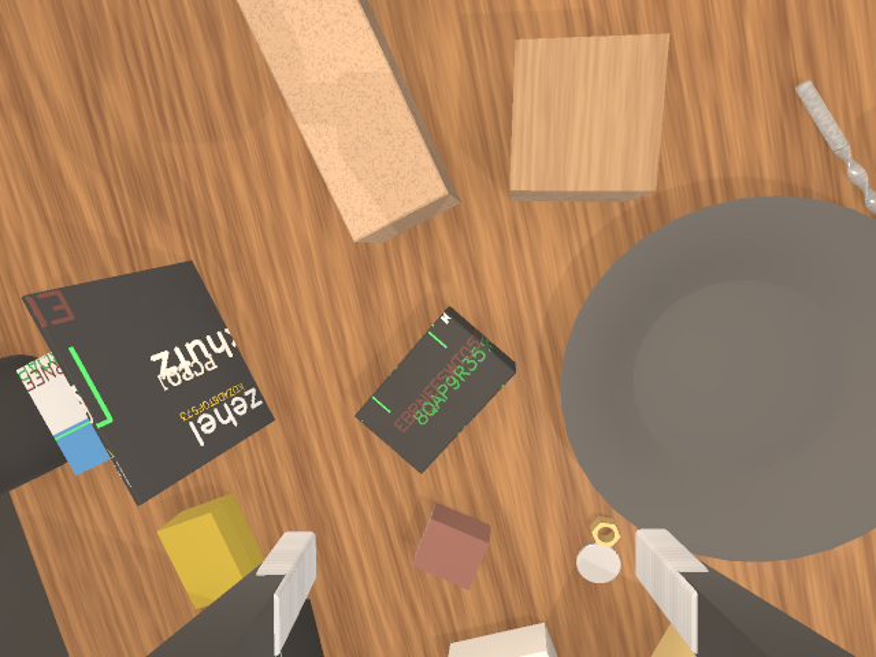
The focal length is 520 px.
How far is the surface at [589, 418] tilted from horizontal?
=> 30°
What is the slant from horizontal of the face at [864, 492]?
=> 30°
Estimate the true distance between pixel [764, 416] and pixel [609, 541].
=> 4 inches
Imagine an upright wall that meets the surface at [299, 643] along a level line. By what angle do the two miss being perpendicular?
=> 90°
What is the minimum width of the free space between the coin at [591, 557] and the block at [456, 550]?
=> 2 inches
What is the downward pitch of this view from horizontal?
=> 77°
